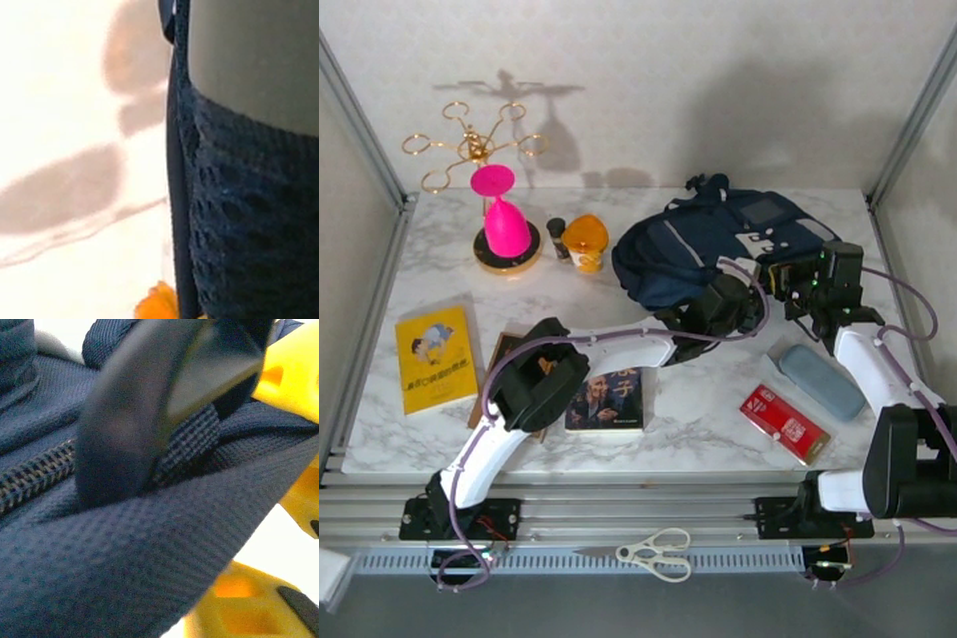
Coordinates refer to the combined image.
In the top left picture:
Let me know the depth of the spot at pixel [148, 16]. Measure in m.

0.539 m.

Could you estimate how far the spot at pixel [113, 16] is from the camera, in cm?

52.4 cm.

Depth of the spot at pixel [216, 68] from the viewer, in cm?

6.1 cm.

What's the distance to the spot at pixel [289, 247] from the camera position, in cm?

6.5 cm.

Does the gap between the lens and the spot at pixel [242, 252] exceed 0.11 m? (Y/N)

N.

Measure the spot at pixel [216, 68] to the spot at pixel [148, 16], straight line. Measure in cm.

49.2 cm.

